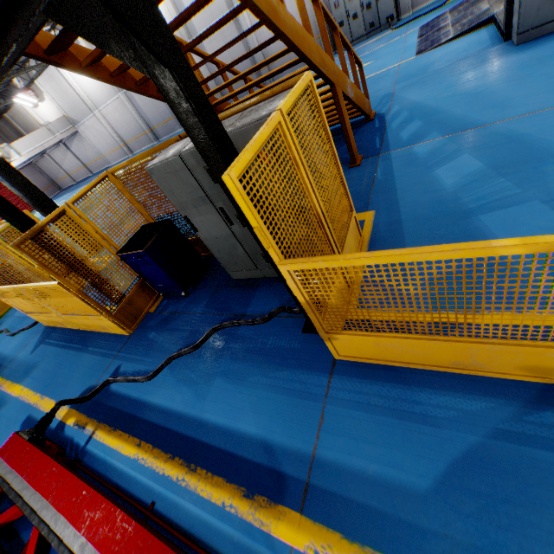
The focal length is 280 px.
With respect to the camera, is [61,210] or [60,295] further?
[60,295]

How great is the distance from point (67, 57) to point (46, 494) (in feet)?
15.6

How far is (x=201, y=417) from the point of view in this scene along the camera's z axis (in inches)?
130

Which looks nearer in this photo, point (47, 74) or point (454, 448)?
point (454, 448)

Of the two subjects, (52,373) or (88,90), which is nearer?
(52,373)

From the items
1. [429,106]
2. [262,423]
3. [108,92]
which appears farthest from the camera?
[108,92]

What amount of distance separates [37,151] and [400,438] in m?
32.6

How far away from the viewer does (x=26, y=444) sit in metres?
3.41

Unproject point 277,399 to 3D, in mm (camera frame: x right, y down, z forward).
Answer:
(5, 1337, 3023)

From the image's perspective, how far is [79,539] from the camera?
2525 millimetres

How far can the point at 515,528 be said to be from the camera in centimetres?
174

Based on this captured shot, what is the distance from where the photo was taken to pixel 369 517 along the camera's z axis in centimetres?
206

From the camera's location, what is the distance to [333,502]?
7.27 feet

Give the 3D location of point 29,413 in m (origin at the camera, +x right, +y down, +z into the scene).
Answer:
(-4.38, 2.42, 4.91)

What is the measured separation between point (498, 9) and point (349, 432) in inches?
464

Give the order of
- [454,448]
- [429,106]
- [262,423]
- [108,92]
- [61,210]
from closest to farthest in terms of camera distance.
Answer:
[454,448] < [262,423] < [61,210] < [429,106] < [108,92]

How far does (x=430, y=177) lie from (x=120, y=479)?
234 inches

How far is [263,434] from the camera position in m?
2.83

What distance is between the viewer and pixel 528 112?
445 cm

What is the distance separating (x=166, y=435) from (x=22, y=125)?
39.5 metres

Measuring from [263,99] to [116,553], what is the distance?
4.37 m

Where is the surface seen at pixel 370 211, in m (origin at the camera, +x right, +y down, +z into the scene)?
(1.53, -1.07, 4.52)

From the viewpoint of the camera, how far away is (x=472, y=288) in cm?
290
